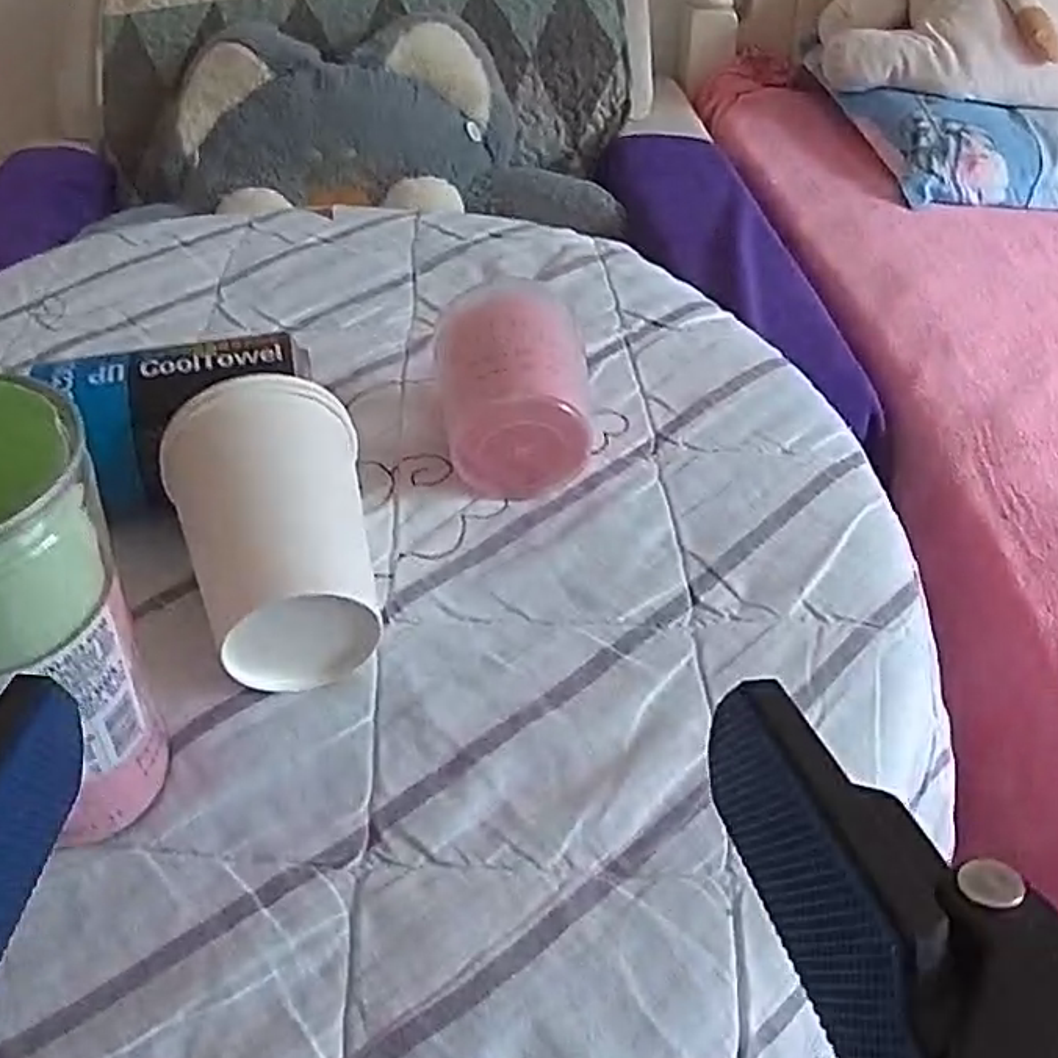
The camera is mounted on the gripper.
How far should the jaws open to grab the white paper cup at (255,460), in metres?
Just about 0.059m.
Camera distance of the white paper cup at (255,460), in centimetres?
I'd estimate 32.3cm.
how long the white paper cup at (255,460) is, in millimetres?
I make the white paper cup at (255,460) about 110mm.
